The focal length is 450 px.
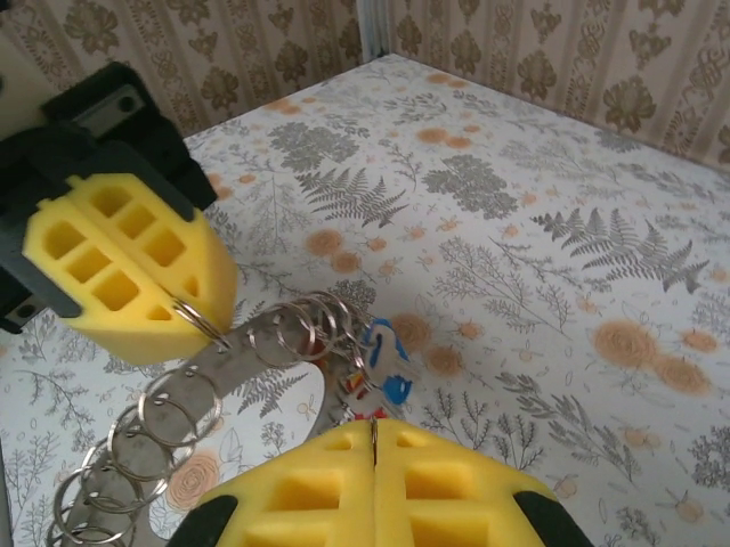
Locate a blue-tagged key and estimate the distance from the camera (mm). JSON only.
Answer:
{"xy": [388, 367], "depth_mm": 191}

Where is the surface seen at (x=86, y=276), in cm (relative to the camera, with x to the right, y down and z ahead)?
(-8.6, 0.1, 13.4)

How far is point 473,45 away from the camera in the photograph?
0.711 meters

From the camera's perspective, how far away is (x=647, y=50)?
51.1 centimetres

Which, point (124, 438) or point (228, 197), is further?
point (228, 197)

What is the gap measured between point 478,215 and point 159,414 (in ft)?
1.328

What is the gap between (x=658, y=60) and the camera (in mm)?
508

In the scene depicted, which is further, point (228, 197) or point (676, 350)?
point (228, 197)

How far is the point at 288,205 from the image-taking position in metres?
0.526

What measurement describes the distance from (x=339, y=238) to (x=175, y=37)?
0.463 meters

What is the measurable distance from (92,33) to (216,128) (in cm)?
19.7

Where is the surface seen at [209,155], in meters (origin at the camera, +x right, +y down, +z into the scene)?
(-0.226, -0.167, 0.631)

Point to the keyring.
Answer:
[171,416]

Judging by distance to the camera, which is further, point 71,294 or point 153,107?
point 153,107

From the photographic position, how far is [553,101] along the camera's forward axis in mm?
644

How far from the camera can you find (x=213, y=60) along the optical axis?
2.376 feet

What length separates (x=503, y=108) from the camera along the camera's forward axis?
0.631 meters

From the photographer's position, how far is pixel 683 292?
37.7cm

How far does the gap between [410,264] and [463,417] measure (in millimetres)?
163
